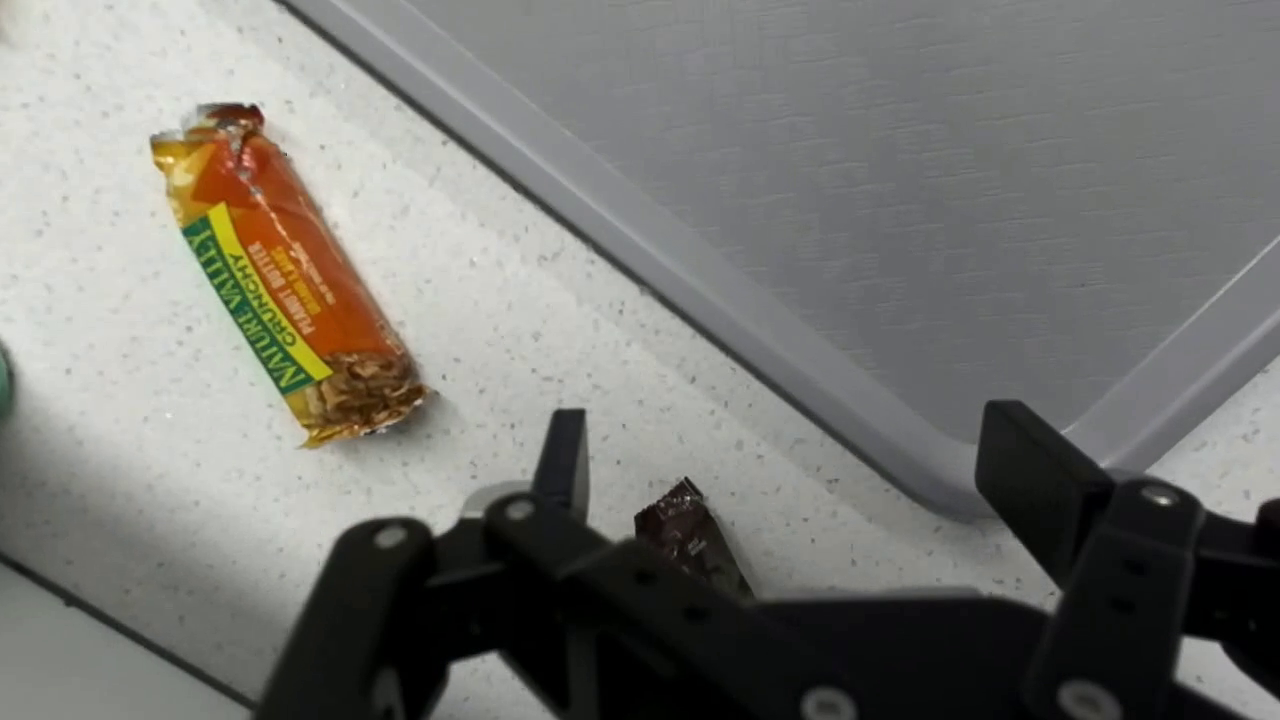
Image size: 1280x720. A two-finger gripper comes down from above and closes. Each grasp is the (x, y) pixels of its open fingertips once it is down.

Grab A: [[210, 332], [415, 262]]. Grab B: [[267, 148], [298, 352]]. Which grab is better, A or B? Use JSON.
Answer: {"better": "A", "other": "too_narrow"}

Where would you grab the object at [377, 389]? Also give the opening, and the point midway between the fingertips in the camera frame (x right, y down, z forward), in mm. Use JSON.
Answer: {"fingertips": [[213, 313], [390, 246]], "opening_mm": 75, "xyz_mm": [-126, -26, 265]}

